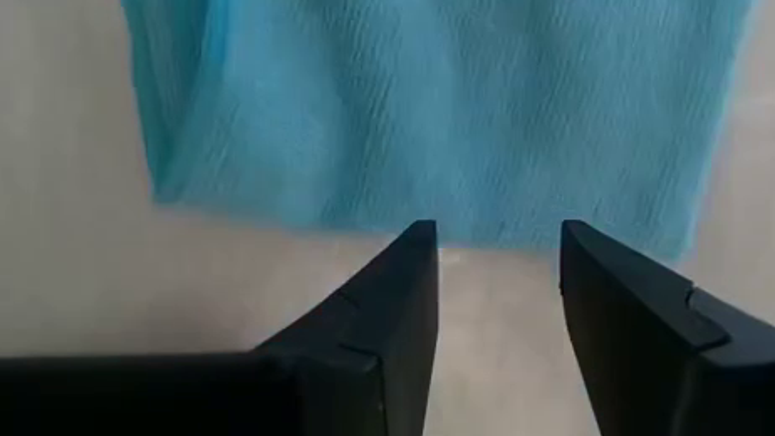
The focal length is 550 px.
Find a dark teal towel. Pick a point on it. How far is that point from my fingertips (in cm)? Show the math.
Where the fingertips would meet: pixel (508, 245), depth ≈ 10.9 cm
Dark teal towel: pixel (436, 19), depth ≈ 13.7 cm
Forward = object depth − fingertip depth = 13.7 − 10.9 = 2.8 cm
Right of the fingertips ≈ -1.5 cm
Down from the fingertips ≈ -5.2 cm
Straight-line distance = √(forward² + right² + down²) = √(2.8² + (-1.5)² + (-5.2)²) = 6.1 cm
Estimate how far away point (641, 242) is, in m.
0.15
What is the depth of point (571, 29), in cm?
14.2
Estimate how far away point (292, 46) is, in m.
0.13
